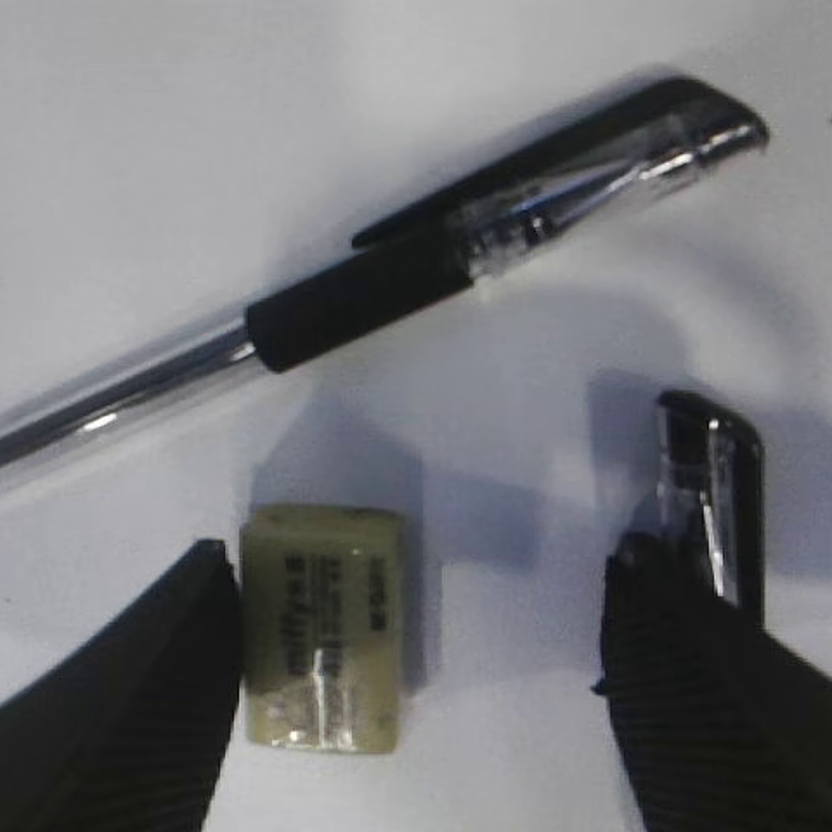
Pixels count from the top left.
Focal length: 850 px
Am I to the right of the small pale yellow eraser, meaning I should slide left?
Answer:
yes
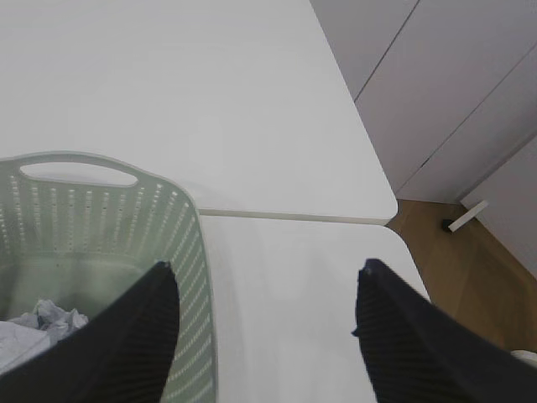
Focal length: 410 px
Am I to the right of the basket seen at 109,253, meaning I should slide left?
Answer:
yes
